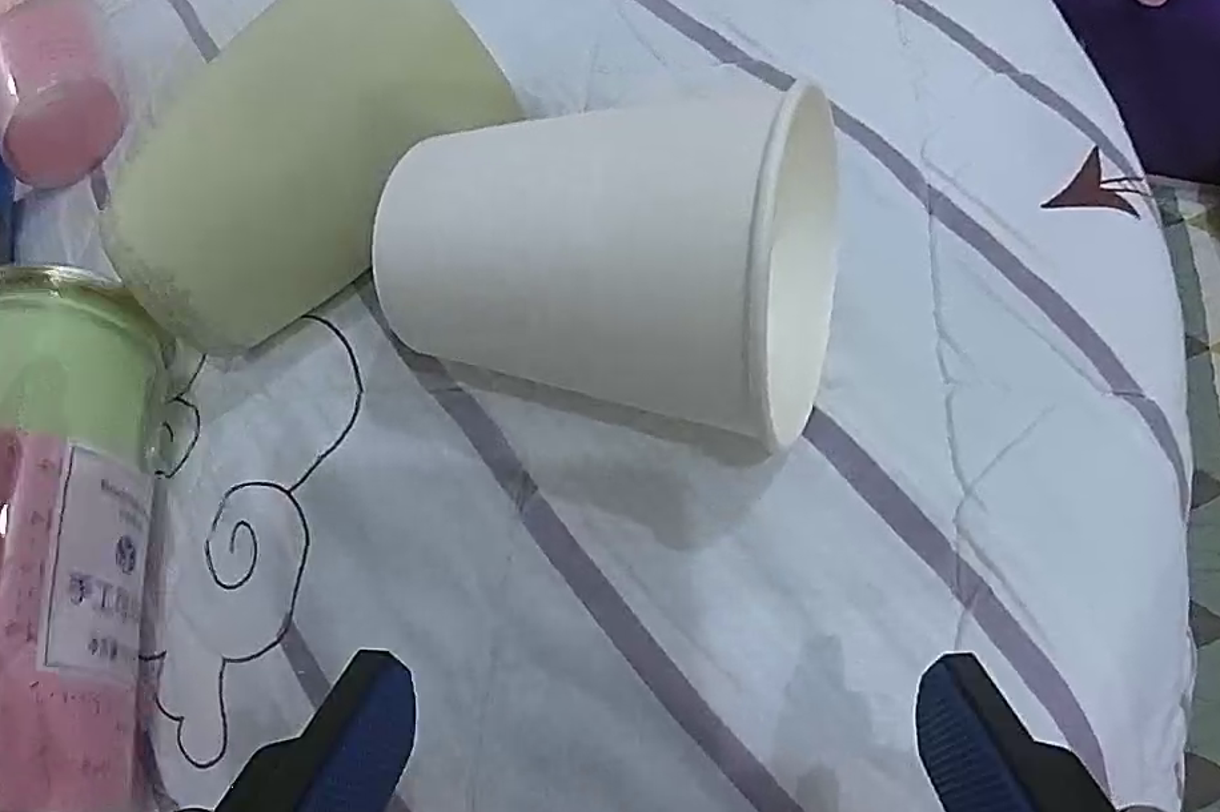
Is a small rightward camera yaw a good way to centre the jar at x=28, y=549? No.
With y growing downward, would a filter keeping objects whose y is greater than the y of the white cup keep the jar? Yes.
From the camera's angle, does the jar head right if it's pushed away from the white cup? No.
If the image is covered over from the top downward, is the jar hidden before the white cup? No.
